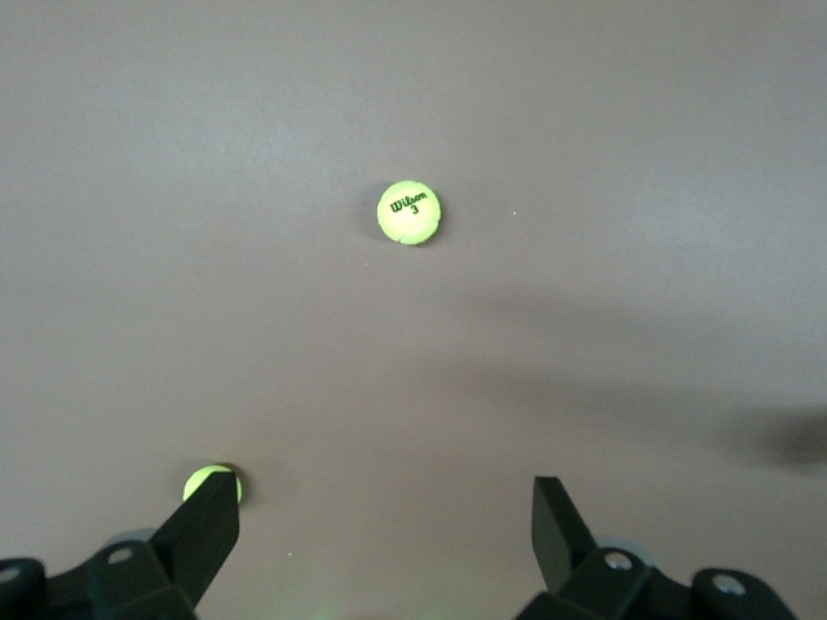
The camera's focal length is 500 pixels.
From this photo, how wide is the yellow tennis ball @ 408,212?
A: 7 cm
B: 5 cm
A: 7 cm
